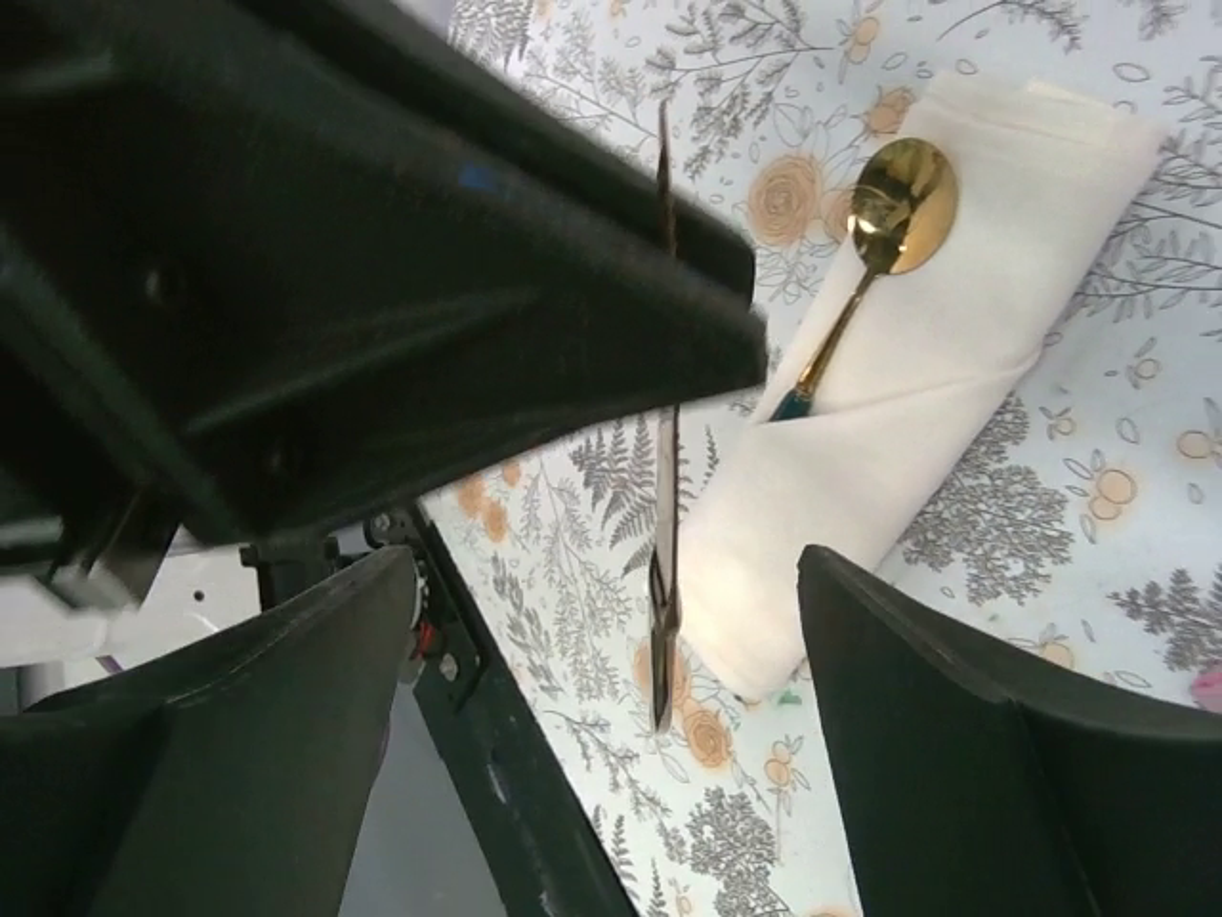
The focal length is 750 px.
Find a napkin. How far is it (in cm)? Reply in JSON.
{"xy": [1051, 163], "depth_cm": 22.2}
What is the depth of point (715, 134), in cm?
36.2
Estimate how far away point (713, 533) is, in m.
0.333
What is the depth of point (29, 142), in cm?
7.0
